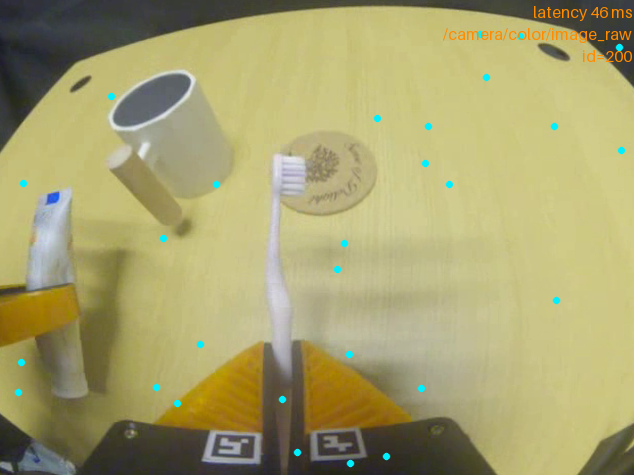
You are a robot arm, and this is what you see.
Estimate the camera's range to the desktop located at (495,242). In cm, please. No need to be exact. 22 centimetres.
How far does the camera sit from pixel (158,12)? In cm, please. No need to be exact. 47 centimetres.
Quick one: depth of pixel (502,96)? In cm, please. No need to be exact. 29 centimetres.
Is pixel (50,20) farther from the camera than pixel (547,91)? Yes.
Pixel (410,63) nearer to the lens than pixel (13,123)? Yes.
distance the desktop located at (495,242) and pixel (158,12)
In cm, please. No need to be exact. 74 centimetres.
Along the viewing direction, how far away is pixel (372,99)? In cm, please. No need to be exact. 31 centimetres.
